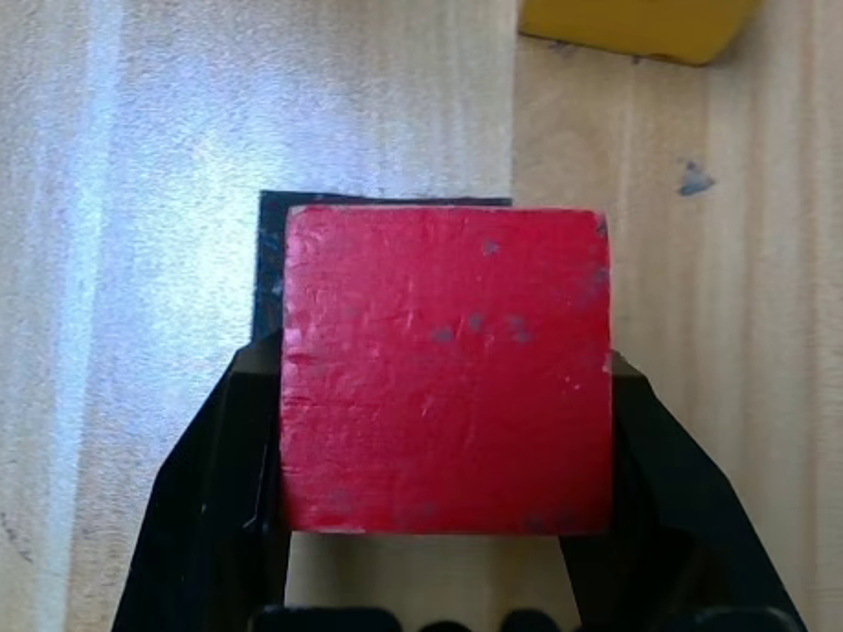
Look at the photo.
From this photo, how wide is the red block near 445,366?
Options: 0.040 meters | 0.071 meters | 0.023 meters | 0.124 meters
0.040 meters

